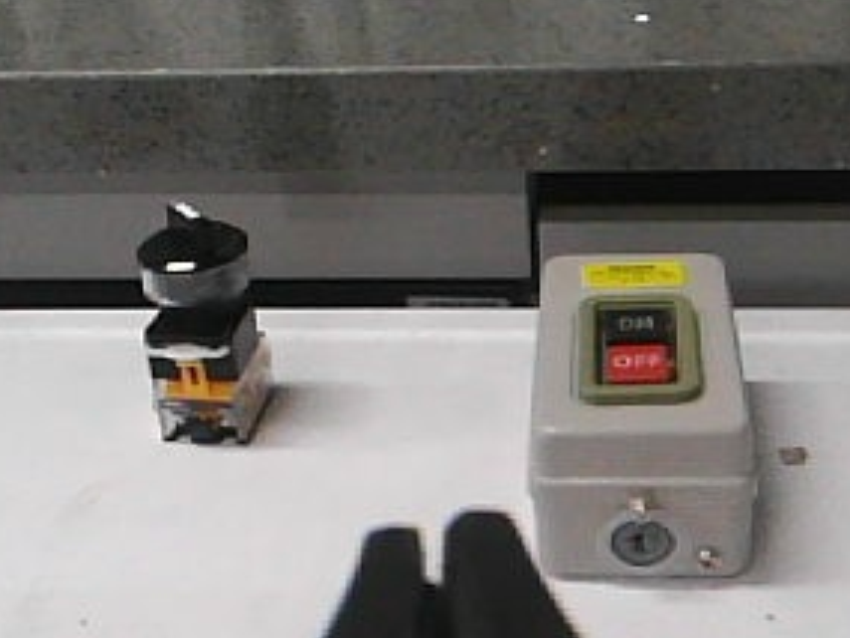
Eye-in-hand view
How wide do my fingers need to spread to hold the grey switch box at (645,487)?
Looks like 5.5 cm.

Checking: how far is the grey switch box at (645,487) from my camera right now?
The camera is 38.1 cm from the grey switch box at (645,487).

